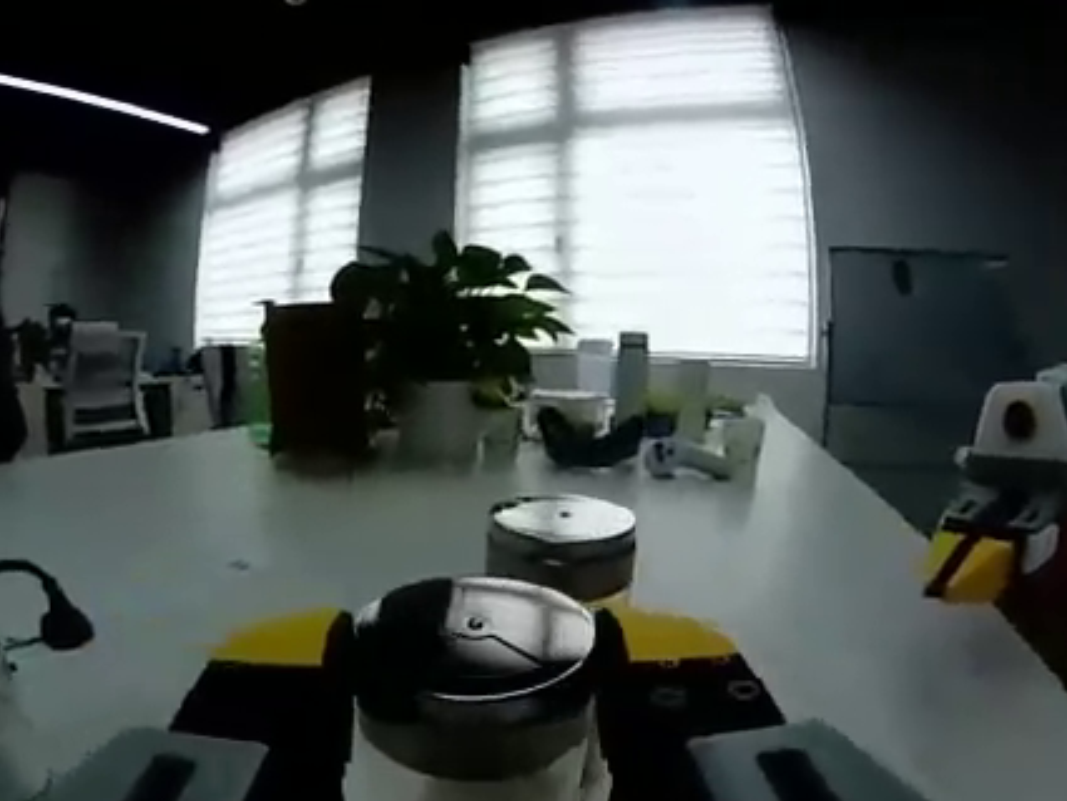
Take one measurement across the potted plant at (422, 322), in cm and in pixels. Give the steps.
True span ≈ 34.4 cm
Endpoints: (350, 266), (516, 395)
Span in the image = √((516 − 350)² + (395 − 266)²) = 210 px
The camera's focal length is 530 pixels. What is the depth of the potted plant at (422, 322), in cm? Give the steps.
Depth = focal length × true span / span in the image = 530 × 34.4 / 210 = 86.8 cm
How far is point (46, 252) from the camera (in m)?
3.443
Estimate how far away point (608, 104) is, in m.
2.315
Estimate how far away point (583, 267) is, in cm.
243.0
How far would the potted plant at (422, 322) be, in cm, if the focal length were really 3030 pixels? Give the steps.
Depth = focal length × true span / span in the image = 3030 × 34.4 / 210 = 496.3 cm
